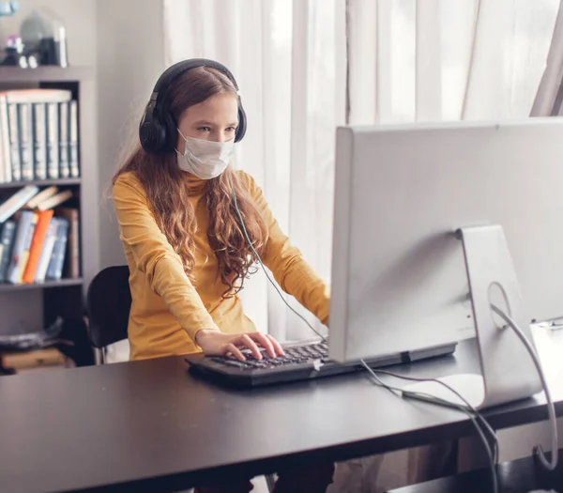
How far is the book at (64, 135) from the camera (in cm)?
252.7
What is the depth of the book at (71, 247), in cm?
259.0
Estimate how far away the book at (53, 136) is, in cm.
251.2
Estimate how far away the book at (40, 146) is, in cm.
249.6
